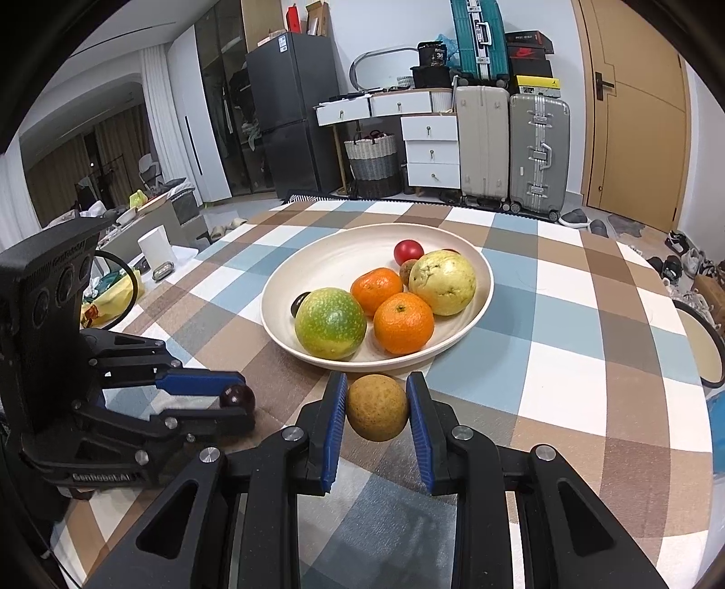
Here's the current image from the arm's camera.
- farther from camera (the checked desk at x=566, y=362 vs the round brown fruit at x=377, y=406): the checked desk
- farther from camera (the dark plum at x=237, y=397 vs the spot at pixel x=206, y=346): the spot at pixel x=206, y=346
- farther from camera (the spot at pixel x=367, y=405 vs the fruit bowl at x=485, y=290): the fruit bowl at x=485, y=290
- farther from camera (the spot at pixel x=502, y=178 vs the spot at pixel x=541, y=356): the spot at pixel x=502, y=178
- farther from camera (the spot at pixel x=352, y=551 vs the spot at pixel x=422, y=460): the spot at pixel x=352, y=551
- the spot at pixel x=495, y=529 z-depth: 43 mm
